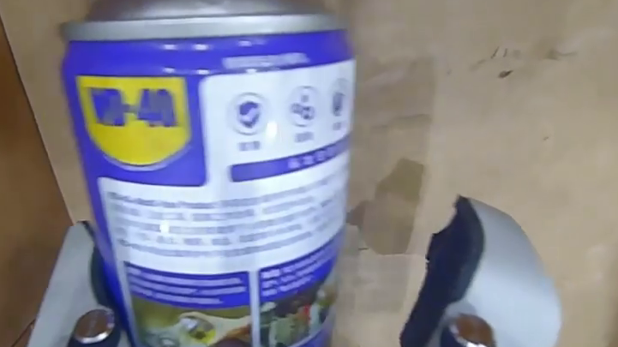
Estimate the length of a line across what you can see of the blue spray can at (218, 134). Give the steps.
Physical size ≈ 5.2 cm
Edge pixels: (74, 134), (350, 134)
Size in pixels = 350 − 74 = 276 px
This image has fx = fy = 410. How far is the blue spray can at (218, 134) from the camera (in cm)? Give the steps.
Depth = focal length × physical size / size in pixels = 410 × 5.2 / 276 = 7.7 cm
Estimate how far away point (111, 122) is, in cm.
6.8
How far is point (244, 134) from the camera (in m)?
0.066
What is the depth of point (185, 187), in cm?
7.0
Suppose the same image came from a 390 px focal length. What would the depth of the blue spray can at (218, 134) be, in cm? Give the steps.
Depth = focal length × physical size / size in pixels = 390 × 5.2 / 276 = 7.3 cm
